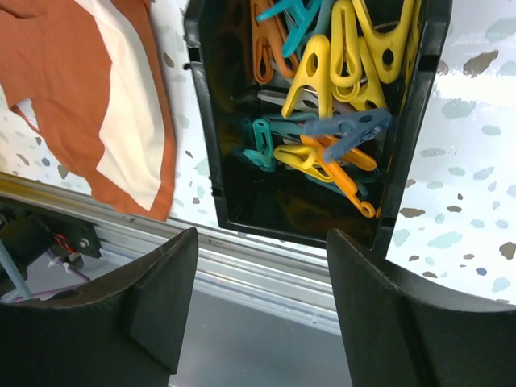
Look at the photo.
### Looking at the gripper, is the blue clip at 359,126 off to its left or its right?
Right, judging by the image.

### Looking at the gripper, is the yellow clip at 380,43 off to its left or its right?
Right, judging by the image.

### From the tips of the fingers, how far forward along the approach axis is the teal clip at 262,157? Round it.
Looks like 10 centimeters.

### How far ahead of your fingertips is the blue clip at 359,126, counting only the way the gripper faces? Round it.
Estimated 9 centimeters.

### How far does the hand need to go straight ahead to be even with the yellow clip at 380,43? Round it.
Estimated 11 centimeters.

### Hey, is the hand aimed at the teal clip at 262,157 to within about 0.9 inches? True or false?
False.

